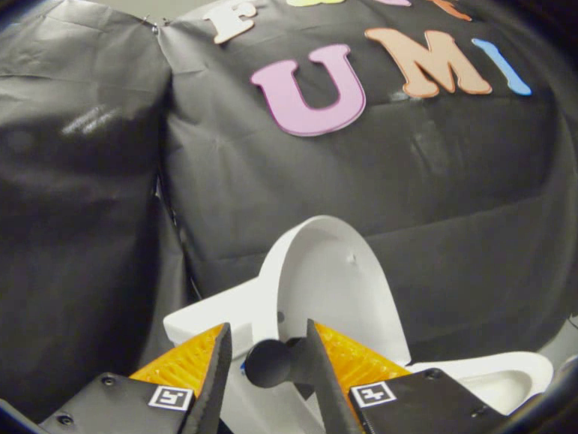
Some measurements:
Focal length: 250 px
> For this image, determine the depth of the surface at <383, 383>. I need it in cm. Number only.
6.6
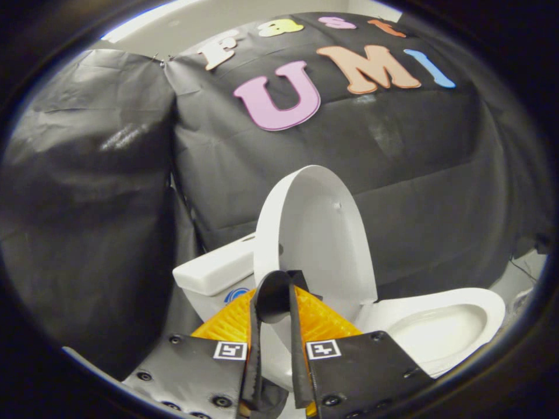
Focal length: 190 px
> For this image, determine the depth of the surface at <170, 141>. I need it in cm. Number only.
66.3
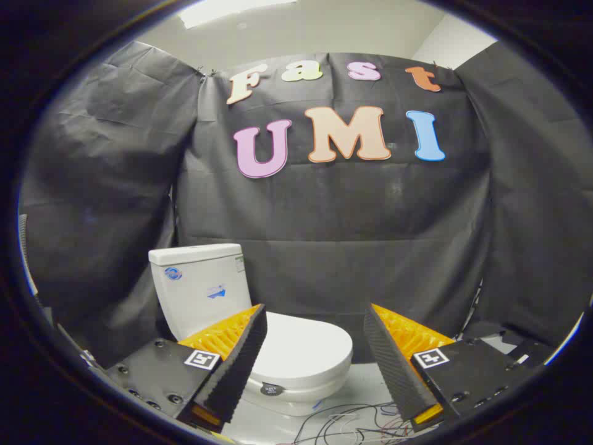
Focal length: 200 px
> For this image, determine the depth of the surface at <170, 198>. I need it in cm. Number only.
92.5
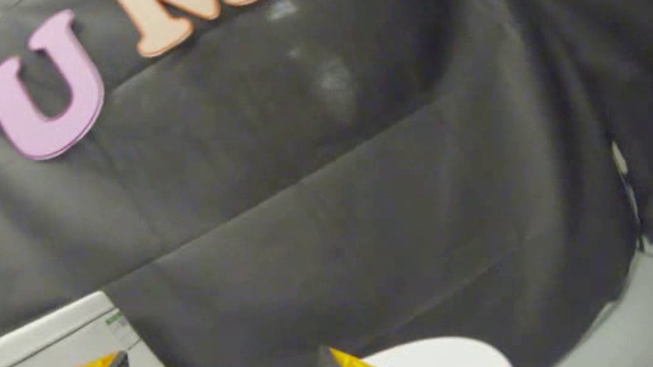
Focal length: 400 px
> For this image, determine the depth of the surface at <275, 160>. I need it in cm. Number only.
68.4
